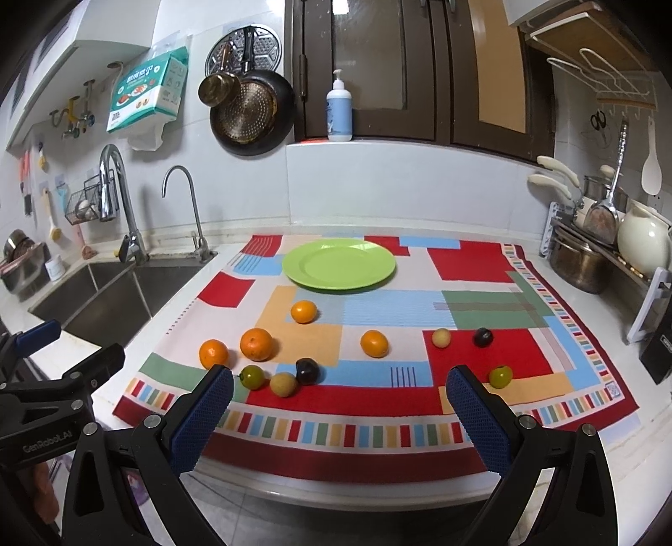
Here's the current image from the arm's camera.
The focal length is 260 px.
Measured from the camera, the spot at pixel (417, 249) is 58.8 cm away.
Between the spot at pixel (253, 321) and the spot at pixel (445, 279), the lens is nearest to the spot at pixel (253, 321).
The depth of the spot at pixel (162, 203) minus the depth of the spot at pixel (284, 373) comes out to 36.8 cm.
